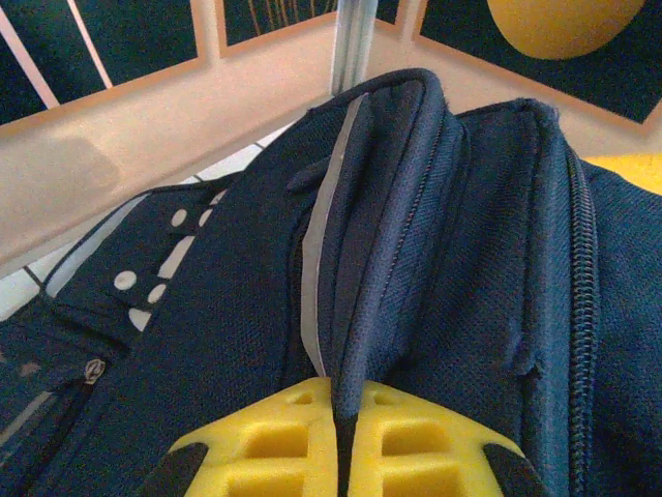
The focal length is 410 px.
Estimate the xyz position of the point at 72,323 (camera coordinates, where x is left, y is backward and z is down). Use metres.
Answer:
(0.182, -0.288, 0.052)

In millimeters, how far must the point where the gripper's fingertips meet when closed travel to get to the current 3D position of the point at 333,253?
36

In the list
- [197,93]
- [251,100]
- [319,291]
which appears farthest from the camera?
[251,100]

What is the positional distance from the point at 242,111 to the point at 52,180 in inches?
9.97

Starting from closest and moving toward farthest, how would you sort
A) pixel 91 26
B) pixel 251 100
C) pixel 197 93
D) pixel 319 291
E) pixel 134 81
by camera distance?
pixel 319 291
pixel 91 26
pixel 134 81
pixel 197 93
pixel 251 100

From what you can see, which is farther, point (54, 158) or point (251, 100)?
point (251, 100)

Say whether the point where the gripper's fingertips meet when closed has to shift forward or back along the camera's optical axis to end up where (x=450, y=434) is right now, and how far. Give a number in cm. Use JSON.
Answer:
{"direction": "back", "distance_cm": 2.8}

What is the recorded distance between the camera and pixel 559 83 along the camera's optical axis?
1.661 feet

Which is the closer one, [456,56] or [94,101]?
[94,101]

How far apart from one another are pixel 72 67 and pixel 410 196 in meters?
0.401

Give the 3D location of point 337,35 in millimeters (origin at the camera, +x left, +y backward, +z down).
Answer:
(-13, -630, -333)

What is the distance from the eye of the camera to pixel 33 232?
41.3 centimetres

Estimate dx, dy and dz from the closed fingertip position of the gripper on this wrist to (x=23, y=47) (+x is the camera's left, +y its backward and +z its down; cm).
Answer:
(25.1, -23.7, -20.0)

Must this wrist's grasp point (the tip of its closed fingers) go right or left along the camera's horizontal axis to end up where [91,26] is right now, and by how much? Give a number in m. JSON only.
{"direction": "left", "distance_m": 0.213}

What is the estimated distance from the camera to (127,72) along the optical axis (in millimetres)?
409

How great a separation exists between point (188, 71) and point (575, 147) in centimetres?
49.2

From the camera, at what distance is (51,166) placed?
396 mm

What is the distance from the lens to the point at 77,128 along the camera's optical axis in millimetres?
397

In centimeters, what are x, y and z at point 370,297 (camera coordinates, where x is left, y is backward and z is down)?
(-0.9, -8.3, 1.0)

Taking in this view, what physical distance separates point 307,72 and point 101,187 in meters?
0.348

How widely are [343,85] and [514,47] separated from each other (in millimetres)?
275

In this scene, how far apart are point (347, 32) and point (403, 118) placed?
60.0cm

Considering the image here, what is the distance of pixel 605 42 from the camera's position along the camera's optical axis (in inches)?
18.02

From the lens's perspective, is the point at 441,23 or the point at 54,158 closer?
the point at 54,158

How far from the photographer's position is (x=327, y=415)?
0.236ft

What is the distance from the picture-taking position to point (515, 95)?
54.5cm

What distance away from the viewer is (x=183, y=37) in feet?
1.431
